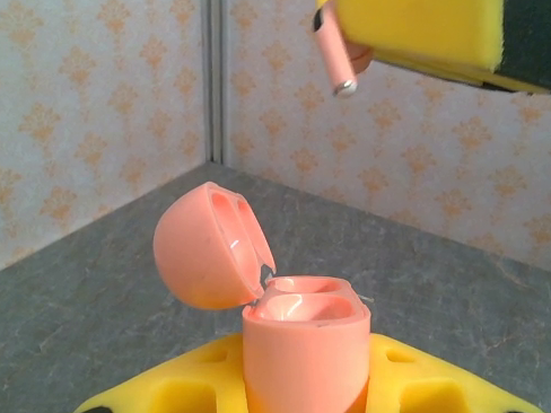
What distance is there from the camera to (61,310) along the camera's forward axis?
1.735ft

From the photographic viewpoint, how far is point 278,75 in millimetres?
801

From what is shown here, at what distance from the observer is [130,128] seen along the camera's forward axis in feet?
2.430

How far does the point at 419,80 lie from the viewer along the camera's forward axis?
0.673 metres

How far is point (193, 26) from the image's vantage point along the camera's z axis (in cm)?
79.0

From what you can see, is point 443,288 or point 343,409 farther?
point 443,288

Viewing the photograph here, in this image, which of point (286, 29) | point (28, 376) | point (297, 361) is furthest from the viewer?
point (286, 29)

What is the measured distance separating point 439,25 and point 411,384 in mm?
76

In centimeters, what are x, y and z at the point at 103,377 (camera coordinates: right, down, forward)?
(-17.0, 17.0, 45.2)

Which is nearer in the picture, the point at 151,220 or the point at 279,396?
the point at 279,396

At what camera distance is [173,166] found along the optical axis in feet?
2.819

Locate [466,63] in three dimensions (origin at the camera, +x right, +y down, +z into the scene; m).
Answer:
(0.044, -0.033, 0.098)

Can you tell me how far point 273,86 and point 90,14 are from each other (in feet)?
1.061

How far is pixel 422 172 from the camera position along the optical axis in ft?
2.401

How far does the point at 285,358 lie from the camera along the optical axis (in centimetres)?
6.5

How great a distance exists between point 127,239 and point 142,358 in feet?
0.739

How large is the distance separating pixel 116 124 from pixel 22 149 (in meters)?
0.155
